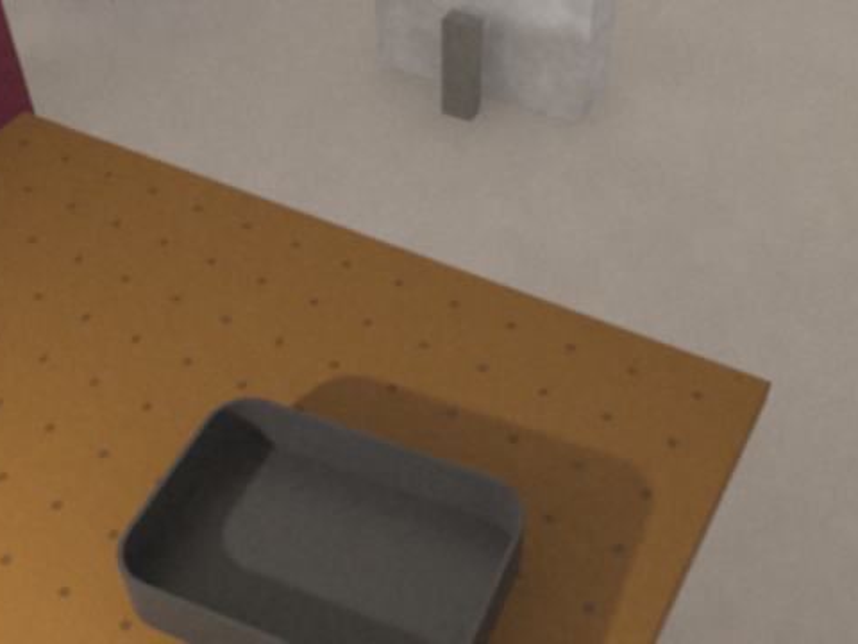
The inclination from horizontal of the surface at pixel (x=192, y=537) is 0°.
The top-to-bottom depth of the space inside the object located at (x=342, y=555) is 1.8 inches.
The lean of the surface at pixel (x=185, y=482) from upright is 0°.
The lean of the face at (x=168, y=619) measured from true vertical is 0°.
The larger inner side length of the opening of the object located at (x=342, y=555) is 8.9 inches.
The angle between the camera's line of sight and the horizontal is 46°.
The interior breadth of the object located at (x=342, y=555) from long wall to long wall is 6.2 inches.
